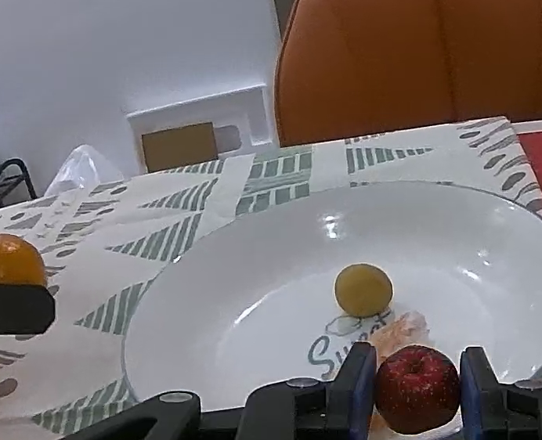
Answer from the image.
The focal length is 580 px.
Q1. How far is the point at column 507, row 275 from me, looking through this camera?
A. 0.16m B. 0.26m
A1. B

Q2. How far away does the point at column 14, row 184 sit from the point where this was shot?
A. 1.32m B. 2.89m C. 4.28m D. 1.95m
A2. D

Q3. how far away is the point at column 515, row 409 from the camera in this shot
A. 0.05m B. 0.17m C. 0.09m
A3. C

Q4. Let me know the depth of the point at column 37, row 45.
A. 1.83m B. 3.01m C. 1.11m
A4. A

